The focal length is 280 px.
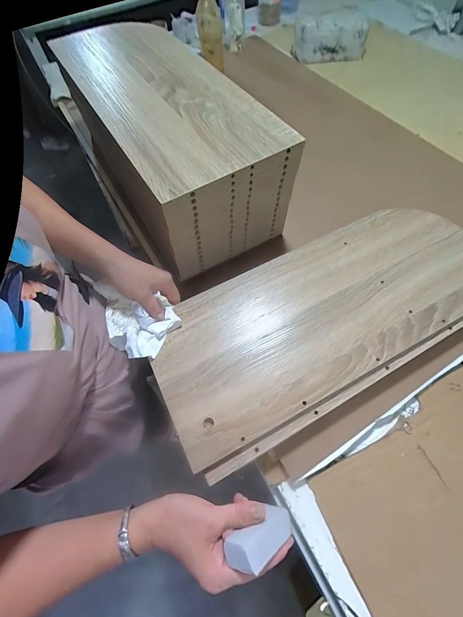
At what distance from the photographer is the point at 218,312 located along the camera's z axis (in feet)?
1.479

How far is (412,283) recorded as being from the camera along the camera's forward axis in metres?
0.459

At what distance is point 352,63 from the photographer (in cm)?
85.7

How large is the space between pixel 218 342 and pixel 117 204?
0.458 metres

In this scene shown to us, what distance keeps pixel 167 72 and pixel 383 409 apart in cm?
69.4

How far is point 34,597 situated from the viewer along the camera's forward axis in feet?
0.830

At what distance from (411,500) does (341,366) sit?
0.199 metres

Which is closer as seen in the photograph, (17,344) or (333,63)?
(17,344)

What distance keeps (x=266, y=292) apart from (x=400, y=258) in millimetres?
241

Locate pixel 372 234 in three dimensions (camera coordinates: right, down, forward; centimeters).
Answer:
(25.7, -13.6, 50.9)

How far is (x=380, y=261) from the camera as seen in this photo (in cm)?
48.0

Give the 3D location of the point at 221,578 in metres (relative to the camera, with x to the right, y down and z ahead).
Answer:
(-0.009, 0.244, 0.252)

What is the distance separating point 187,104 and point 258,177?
0.183 metres

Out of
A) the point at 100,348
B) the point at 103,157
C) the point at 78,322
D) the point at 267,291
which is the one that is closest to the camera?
the point at 78,322

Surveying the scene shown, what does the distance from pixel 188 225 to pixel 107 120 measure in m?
0.224

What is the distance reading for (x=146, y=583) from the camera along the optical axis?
0.980 metres

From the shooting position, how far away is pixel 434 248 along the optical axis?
486mm

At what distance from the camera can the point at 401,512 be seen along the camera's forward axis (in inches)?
14.72

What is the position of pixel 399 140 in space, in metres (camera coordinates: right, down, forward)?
(0.422, -0.422, 0.700)

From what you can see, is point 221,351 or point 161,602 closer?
point 221,351

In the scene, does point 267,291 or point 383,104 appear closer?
point 267,291

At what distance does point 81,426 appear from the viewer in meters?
0.379

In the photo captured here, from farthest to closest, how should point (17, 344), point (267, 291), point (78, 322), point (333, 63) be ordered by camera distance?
1. point (333, 63)
2. point (267, 291)
3. point (78, 322)
4. point (17, 344)
